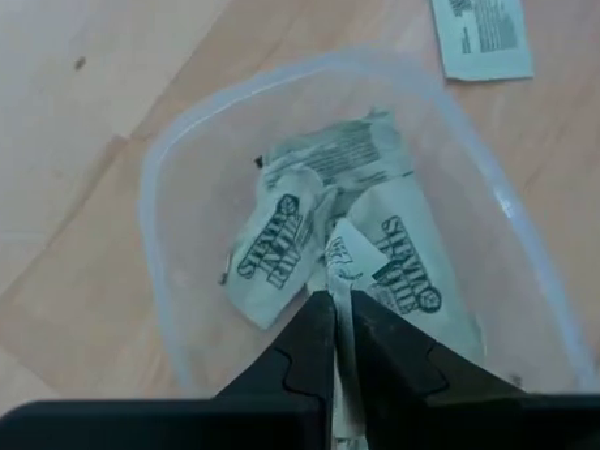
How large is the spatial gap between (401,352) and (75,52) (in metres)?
0.176

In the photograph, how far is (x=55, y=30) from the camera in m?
0.174

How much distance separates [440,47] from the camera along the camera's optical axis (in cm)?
16.8

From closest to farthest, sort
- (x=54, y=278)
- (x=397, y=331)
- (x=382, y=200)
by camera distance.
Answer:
1. (x=397, y=331)
2. (x=382, y=200)
3. (x=54, y=278)

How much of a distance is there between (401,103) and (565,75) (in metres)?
0.065

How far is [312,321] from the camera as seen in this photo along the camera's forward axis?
0.280 feet

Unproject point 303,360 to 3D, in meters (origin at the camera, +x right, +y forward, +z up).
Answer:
(0.001, 0.068, -0.022)

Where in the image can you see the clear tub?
[157,200]

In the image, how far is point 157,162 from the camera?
16.4 centimetres

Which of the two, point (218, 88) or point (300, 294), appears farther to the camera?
point (218, 88)

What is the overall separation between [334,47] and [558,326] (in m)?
0.134

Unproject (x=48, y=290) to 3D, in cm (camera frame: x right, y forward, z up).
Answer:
(-9.5, 15.8, -2.5)

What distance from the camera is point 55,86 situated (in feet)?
0.560

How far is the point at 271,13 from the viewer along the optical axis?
17.3 cm

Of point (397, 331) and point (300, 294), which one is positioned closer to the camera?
point (397, 331)

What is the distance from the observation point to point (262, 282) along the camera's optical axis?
138 millimetres

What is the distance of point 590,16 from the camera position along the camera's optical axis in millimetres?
168

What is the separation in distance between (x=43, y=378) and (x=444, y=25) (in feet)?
0.672
